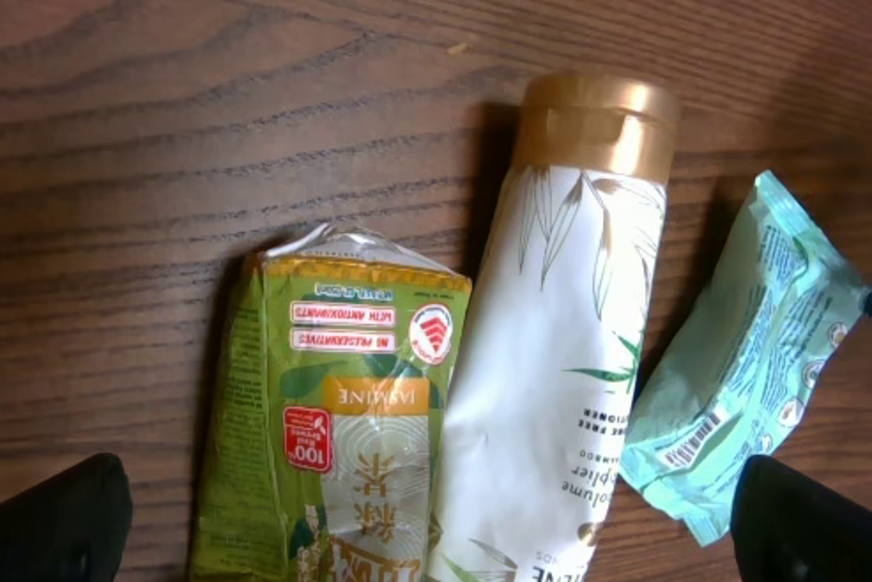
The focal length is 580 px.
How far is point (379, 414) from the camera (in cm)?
13.2
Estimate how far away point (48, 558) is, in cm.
7.7
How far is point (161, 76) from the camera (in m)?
0.154
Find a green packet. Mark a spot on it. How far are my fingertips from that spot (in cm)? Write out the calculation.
Where the fingertips would meet: at (416, 488), depth ≈ 9.5 cm
Green packet: at (727, 391), depth ≈ 20.9 cm
Ahead = object depth − fingertip depth = 20.9 − 9.5 = 11.4 cm
Right of the fingertips ≈ 11.3 cm
Down from the fingertips ≈ 0.6 cm
Distance = √(ahead² + right² + down²) = √(11.4² + 11.3² + 0.6²) = 16.1 cm
